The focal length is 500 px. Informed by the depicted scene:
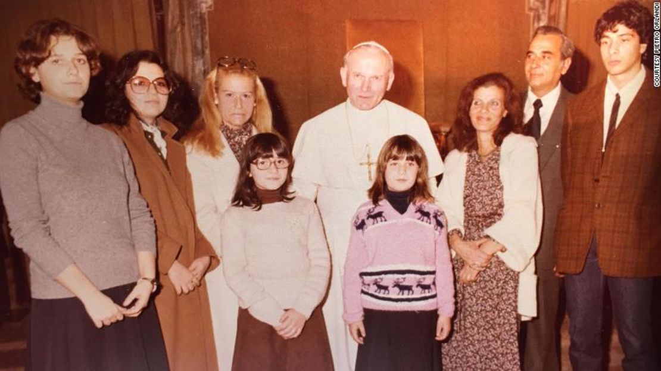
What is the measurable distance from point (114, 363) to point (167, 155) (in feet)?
3.26

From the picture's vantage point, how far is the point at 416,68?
476 cm

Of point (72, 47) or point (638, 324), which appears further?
point (638, 324)

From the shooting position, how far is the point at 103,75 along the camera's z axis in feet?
11.9

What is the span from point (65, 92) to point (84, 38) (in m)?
0.24

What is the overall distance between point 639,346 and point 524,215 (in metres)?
0.86

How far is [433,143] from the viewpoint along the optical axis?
287 cm

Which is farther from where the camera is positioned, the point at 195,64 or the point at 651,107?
the point at 195,64

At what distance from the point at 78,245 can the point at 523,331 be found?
8.05 ft

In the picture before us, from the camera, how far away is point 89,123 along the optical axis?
2.10 m

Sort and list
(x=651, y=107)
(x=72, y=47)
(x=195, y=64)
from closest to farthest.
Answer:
(x=72, y=47) → (x=651, y=107) → (x=195, y=64)

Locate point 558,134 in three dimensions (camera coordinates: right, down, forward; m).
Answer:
(1.25, -0.28, 2.76)

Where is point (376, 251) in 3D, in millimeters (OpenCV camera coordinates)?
(226, 321, 2473)

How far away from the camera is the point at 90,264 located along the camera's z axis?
6.59 feet

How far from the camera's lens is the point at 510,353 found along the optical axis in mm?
2631

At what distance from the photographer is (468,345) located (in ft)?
8.84

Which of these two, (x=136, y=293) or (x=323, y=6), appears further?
(x=323, y=6)

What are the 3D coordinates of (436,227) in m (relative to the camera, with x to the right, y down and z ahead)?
(0.52, 0.21, 2.48)

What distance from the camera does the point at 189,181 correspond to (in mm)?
2611

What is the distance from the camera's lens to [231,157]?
2650 millimetres

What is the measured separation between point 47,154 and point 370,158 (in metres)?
1.59

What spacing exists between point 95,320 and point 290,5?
3.20 m

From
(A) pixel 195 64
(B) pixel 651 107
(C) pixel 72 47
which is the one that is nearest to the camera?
(C) pixel 72 47
